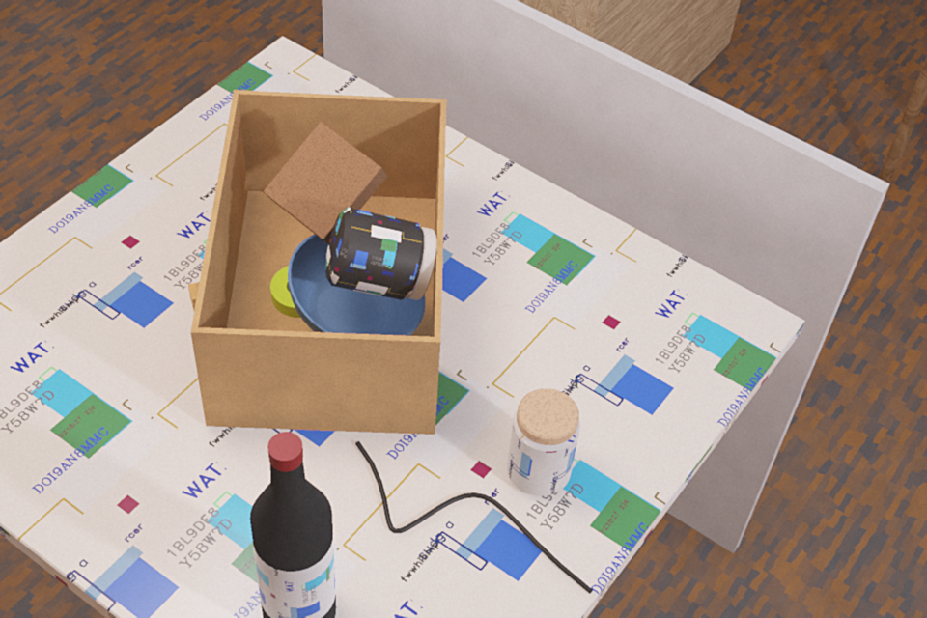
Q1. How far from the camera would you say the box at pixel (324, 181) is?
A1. The depth of the box at pixel (324, 181) is 1.54 metres.

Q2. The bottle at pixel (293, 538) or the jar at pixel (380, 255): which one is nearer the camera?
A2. Of the bottle at pixel (293, 538) and the jar at pixel (380, 255), the shallower in depth is the bottle.

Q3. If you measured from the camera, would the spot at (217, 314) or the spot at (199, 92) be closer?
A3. Of the spot at (217, 314) and the spot at (199, 92), the camera is closer to the spot at (217, 314).

